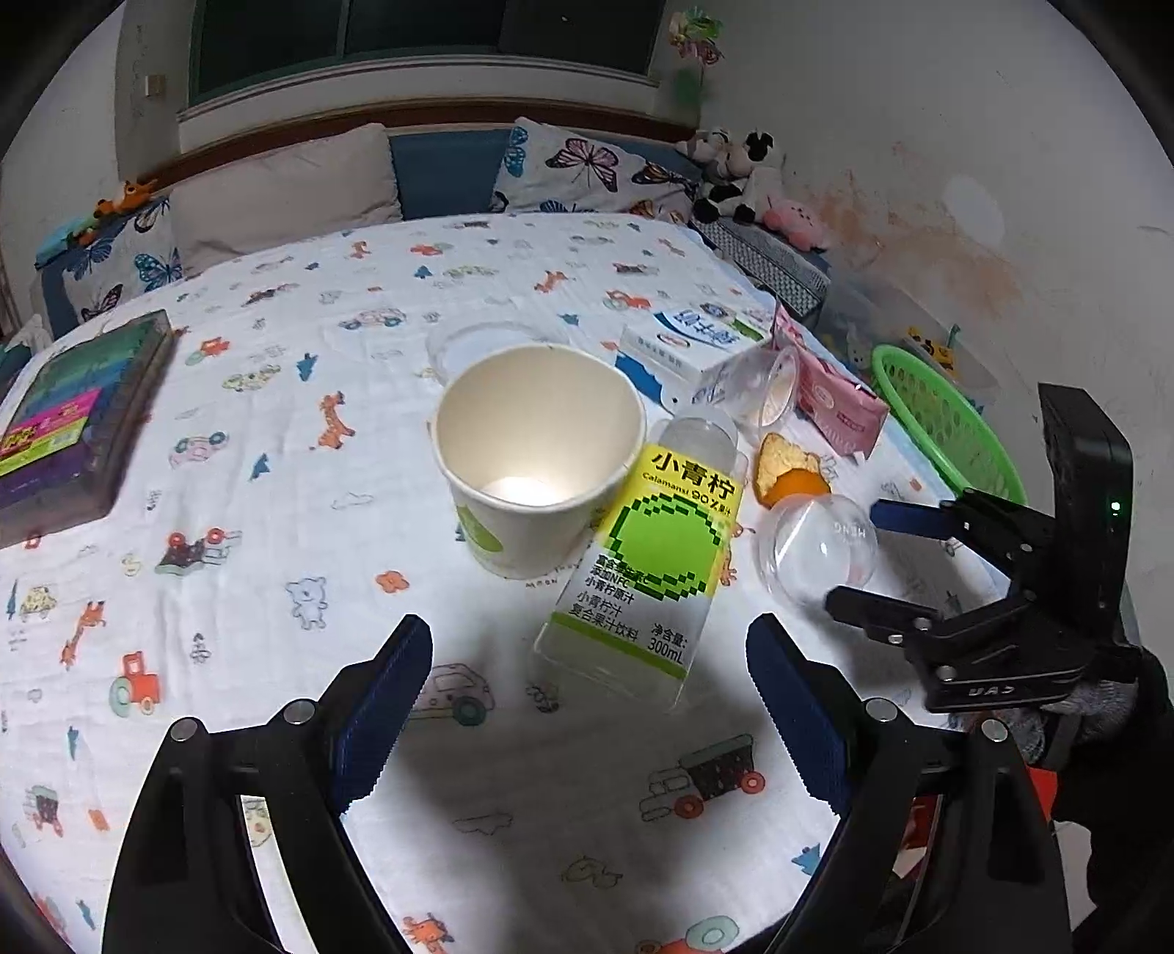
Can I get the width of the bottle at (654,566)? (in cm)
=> 5.0 cm.
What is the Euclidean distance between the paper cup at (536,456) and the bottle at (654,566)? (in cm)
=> 7.5 cm.
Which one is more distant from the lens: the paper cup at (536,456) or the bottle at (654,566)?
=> The paper cup.
